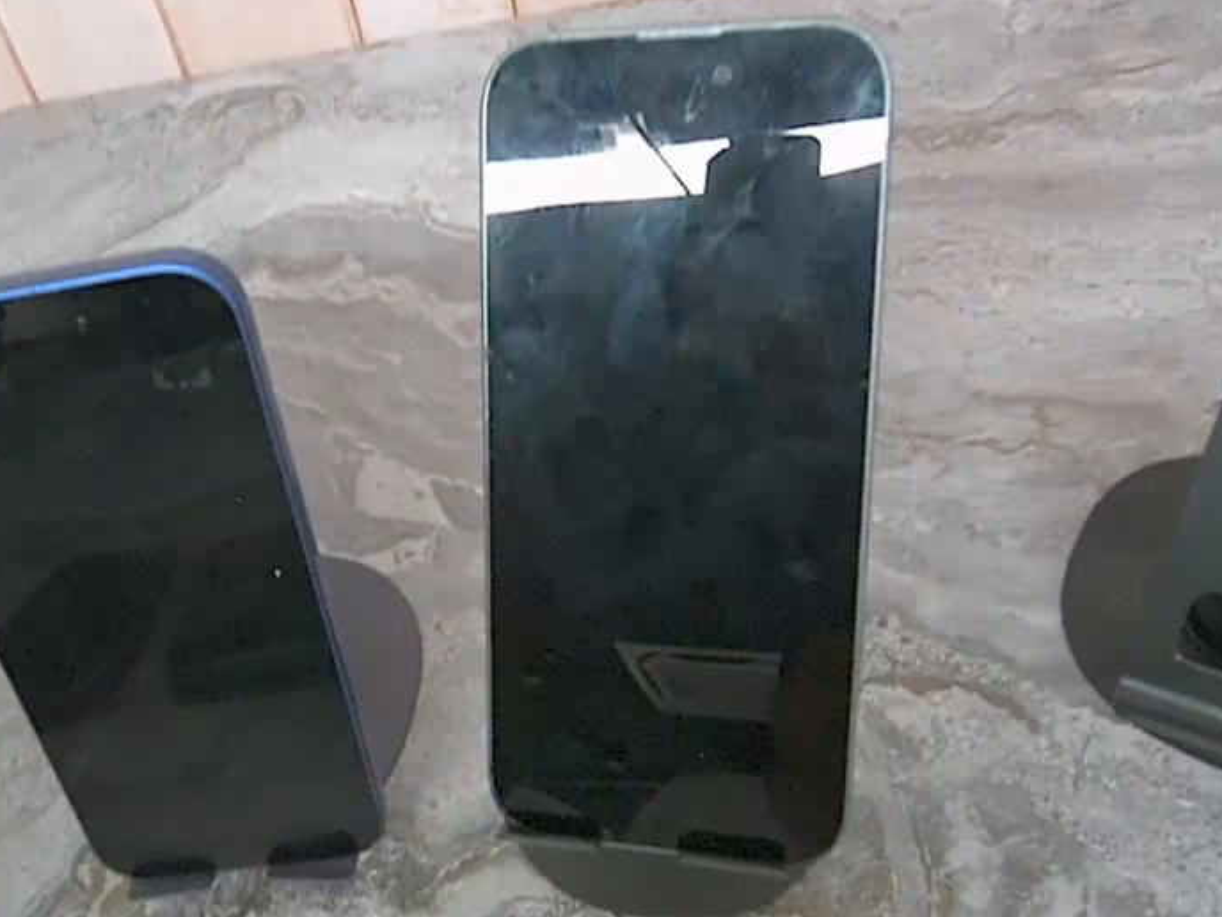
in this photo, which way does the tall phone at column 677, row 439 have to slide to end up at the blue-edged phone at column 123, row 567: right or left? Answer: Left
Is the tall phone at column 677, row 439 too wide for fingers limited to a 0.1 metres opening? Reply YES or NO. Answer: NO
